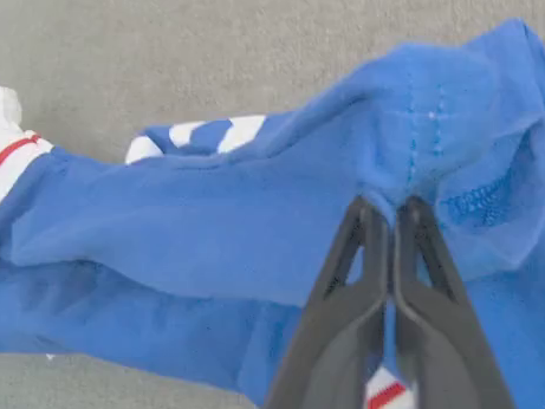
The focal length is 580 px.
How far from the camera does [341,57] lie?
251 millimetres

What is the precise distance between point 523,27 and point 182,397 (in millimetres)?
220

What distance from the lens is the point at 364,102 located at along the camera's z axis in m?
0.108

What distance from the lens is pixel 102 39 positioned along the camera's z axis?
1.261 feet

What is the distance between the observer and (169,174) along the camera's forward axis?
249 mm

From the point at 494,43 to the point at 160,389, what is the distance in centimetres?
22.1

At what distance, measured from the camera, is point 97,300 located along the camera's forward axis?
28.7cm

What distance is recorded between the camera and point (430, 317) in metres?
0.076

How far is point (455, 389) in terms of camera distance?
6.7 cm

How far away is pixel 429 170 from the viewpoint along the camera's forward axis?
0.101 meters

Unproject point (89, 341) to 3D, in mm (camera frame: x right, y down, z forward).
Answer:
(-80, 60, 282)

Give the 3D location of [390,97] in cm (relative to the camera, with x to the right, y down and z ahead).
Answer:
(2.1, -1.9, 10.2)

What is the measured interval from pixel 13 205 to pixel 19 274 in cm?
3.7

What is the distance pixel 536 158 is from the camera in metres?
0.166

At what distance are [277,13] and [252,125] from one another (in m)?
0.064

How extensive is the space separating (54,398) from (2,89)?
0.176 meters

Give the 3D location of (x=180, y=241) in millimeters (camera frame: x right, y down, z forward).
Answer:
(-31, 13, 217)
